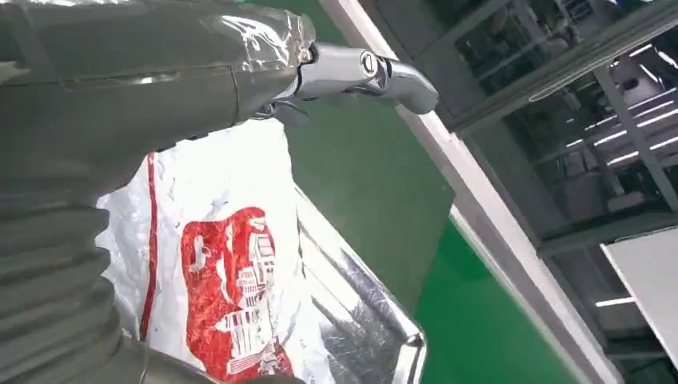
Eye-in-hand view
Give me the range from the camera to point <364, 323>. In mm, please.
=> Point <364, 323> has a depth from the camera of 334 mm.
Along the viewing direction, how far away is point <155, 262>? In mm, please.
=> In this image, the depth of point <155, 262> is roughly 232 mm.
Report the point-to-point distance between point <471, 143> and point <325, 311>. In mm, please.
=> Between point <471, 143> and point <325, 311>, the distance is 2417 mm.
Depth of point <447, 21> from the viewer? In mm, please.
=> Point <447, 21> is at a depth of 2209 mm.
